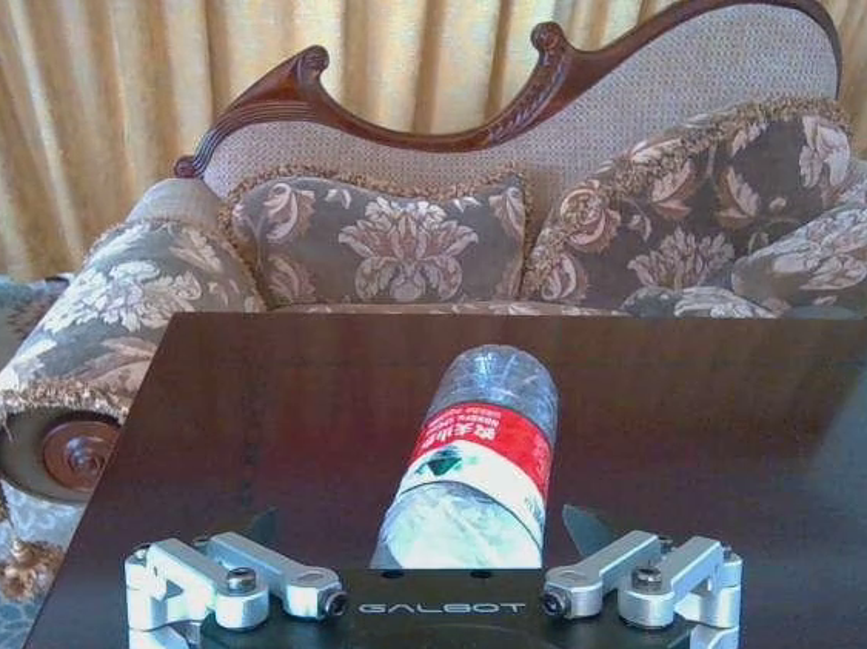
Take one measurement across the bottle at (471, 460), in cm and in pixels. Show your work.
True size ≈ 5.9 cm
Endpoints: (413, 454), (549, 469)
Size in pixels = √((549 - 413)² + (469 - 454)²) = 137 px
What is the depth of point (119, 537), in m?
0.275
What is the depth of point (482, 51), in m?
1.887
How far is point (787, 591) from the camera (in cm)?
27.0
